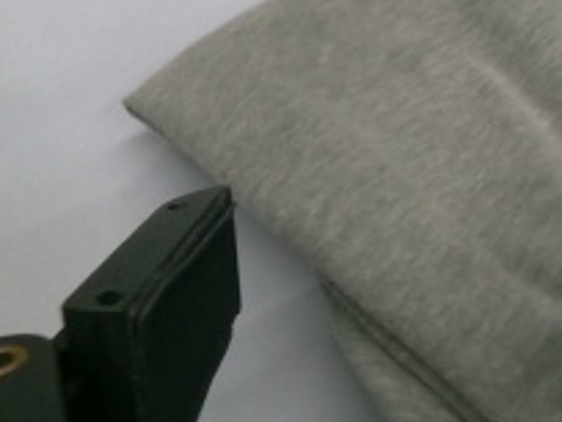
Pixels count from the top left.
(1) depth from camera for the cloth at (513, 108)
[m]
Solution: About 0.141 m.
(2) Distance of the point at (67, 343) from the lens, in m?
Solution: About 0.071 m.
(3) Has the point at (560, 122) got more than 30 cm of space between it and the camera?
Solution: No.
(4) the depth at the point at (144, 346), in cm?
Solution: About 6.9 cm.
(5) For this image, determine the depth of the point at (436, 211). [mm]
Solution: About 111 mm.
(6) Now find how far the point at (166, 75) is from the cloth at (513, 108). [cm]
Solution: About 8.6 cm.
